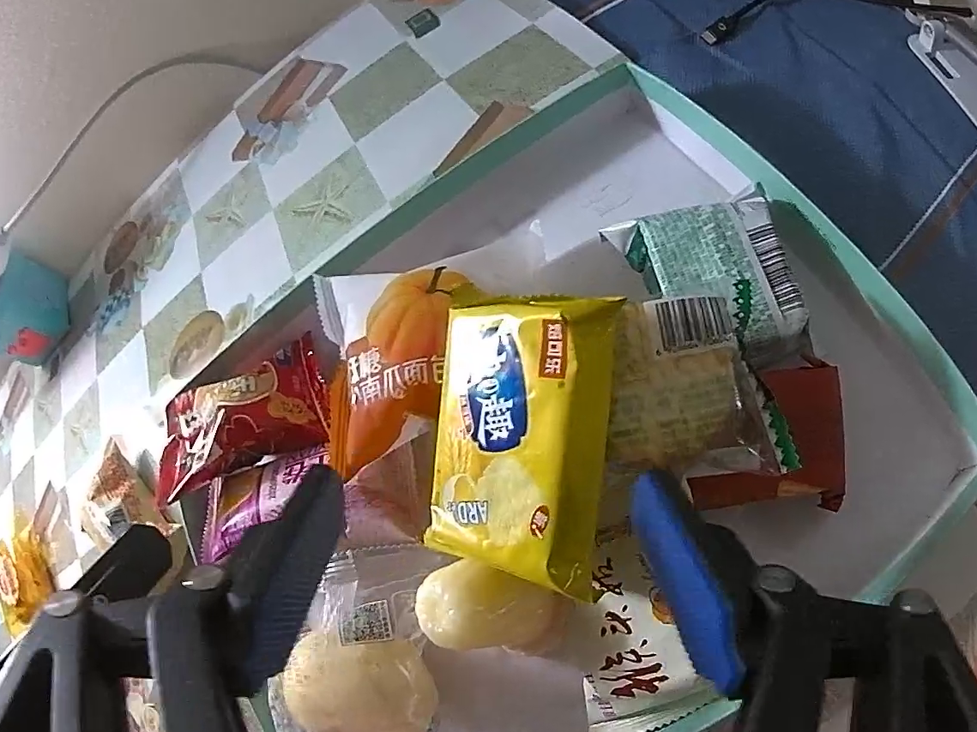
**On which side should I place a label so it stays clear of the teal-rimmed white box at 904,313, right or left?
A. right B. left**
B.

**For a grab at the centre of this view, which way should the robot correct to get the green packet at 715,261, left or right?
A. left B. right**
B.

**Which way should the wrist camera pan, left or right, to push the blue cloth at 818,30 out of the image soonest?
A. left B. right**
A.

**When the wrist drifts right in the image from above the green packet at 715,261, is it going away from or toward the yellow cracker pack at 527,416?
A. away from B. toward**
A.

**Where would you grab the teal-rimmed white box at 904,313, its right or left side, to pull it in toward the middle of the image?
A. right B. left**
B.

